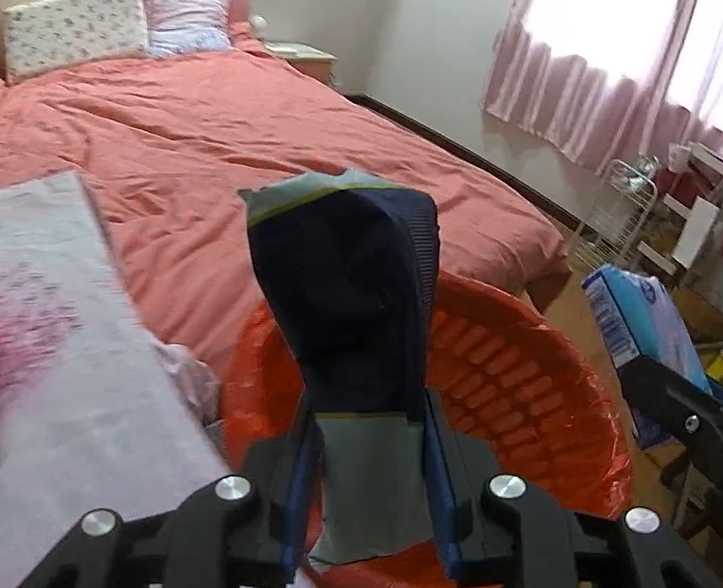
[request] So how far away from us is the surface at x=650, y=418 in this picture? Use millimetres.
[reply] Depth: 124 millimetres.
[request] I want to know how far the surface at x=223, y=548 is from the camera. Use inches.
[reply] Depth: 2.4 inches.
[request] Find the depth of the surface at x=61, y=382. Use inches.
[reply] 8.1 inches from the camera.
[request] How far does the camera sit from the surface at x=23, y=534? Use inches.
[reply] Around 5.5 inches.
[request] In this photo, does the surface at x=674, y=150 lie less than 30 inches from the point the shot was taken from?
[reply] nope
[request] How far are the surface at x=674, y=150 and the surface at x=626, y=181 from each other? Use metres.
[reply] About 0.285 metres apart.
